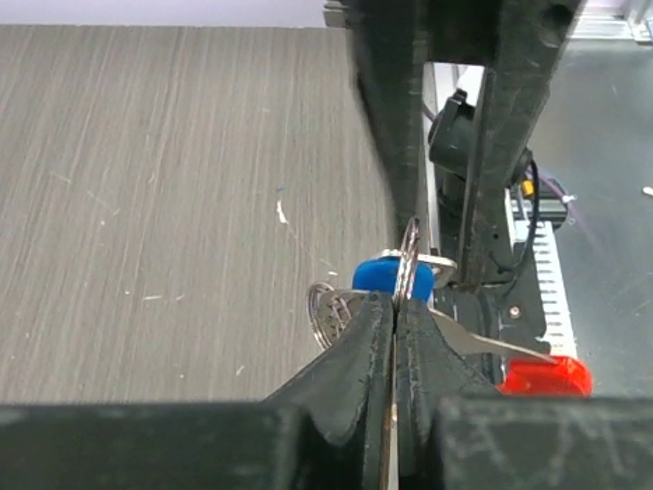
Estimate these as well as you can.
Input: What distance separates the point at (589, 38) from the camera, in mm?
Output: About 744 mm
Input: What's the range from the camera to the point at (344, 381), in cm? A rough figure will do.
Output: About 9 cm
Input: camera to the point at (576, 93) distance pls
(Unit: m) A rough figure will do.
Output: About 0.70 m
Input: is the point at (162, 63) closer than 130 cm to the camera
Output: Yes
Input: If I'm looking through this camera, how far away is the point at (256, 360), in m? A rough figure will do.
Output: About 0.55 m
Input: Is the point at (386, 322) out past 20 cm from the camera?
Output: No
